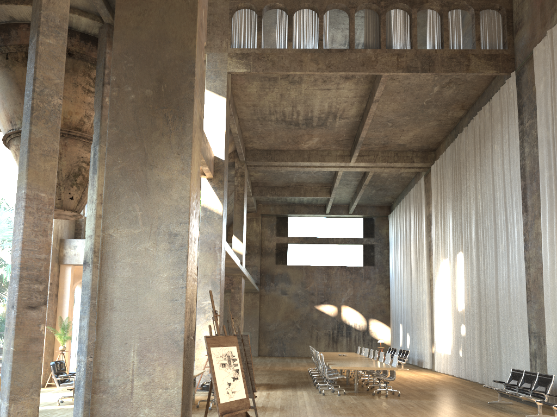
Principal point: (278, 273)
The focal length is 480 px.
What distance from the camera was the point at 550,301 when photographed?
10867mm

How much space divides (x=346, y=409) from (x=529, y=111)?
9034 millimetres

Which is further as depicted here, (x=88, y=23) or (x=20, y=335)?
(x=88, y=23)

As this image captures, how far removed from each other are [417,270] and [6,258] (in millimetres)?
21768

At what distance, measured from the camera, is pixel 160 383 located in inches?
223

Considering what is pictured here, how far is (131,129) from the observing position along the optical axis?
6.04m

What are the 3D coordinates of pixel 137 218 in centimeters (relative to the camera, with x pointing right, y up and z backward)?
(-174, 67, -590)

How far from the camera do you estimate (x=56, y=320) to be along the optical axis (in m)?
13.2

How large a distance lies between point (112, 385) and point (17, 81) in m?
5.45

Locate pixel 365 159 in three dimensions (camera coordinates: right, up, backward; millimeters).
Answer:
(3728, 4870, -20542)

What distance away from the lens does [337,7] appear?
1374 cm

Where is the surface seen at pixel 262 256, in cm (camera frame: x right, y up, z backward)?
(-100, 103, -2973)

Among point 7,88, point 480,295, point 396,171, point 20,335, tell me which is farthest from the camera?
point 396,171

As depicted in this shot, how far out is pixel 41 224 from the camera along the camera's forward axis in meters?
5.27

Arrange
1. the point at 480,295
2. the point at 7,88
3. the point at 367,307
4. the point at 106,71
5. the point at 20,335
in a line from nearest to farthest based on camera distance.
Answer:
1. the point at 20,335
2. the point at 106,71
3. the point at 7,88
4. the point at 480,295
5. the point at 367,307

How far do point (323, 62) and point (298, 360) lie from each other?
16436 mm

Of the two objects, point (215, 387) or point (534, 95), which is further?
point (534, 95)

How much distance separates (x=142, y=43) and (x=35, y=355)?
4087mm

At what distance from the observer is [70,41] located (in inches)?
303

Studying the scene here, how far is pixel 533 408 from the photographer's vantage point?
34.8 ft

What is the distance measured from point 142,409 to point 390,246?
24622 millimetres

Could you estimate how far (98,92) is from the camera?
7392mm
